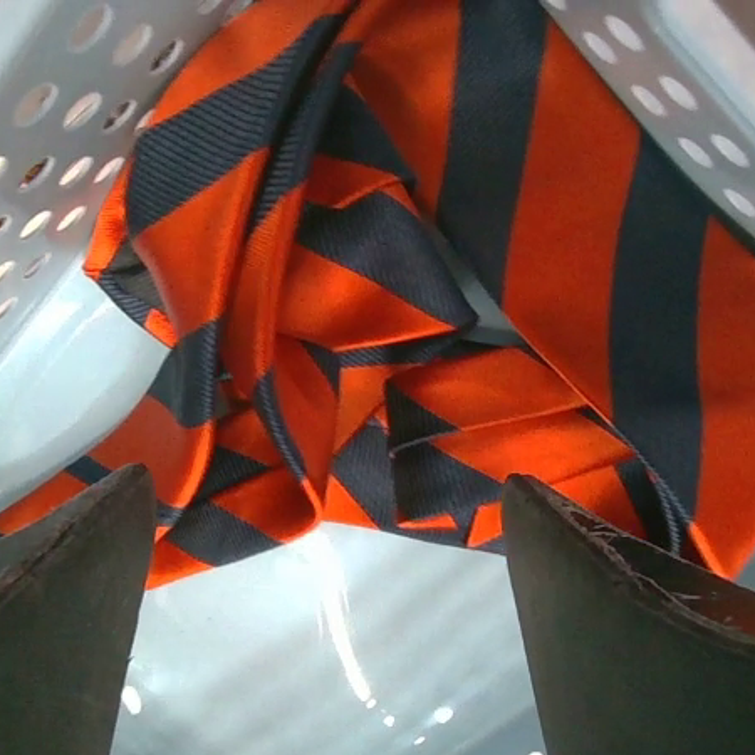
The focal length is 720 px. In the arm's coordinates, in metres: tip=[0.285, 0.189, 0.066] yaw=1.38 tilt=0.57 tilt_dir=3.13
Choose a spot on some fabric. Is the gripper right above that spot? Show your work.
Fabric: at (393, 143)
Spot straight below the gripper: (325, 471)
Gap right in the picture ≈ 0.013 m
Gap up in the picture ≈ 0.069 m
Picture right, in the arm's axes = (cos(yaw), sin(yaw)) = (cos(1.38), sin(1.38)) = (0.190, 0.982)
Picture up, in the arm's axes = (-sin(yaw), cos(yaw)) = (-0.982, 0.190)
Move = gap right · picture right + gap up · picture up = 0.013 · (0.190, 0.982) + 0.069 · (-0.982, 0.190) = (-0.065, 0.026) m
New position = tip + move = (0.285, 0.189) + (-0.065, 0.026) = (0.220, 0.215) m
Distance to move = √((-0.065)² + 0.026²) = 0.070 m
Lined up (within 0.02 m)? 0.070 ≥ 0.02, so no
